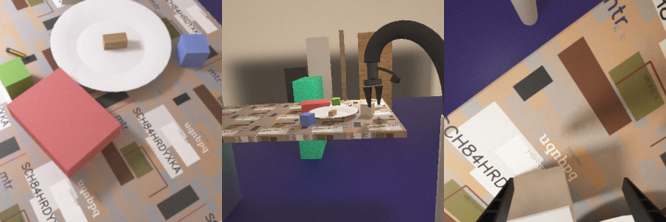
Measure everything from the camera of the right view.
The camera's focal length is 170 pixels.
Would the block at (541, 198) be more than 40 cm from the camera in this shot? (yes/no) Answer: No
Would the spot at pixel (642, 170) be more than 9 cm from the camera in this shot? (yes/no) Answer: Yes
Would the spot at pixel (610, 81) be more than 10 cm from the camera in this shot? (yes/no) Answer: Yes
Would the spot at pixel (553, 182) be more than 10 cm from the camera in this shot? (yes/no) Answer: Yes
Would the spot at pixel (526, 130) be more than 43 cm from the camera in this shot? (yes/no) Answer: No
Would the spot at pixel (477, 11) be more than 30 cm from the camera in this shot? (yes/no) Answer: Yes
